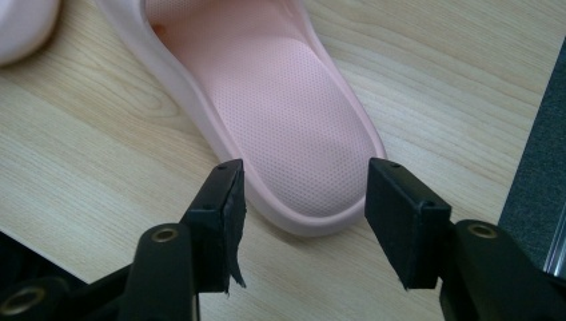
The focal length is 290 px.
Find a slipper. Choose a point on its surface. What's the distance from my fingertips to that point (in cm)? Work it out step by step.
Where the fingertips would meet: at (305, 177), depth ≈ 11.2 cm
Slipper: at (234, 55), depth ≈ 18.1 cm
Forward = object depth - fingertip depth = 18.1 - 11.2 = 6.9 cm
Right of the fingertips ≈ -3.9 cm
Down from the fingertips ≈ -7.2 cm
Straight-line distance = sqrt(forward^2 + right^2 + down^2) = sqrt(6.9^2 + (-3.9)^2 + (-7.2)^2) = 10.7 cm
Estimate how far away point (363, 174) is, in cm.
16.0
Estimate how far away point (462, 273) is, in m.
0.061
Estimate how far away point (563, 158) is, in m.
0.913
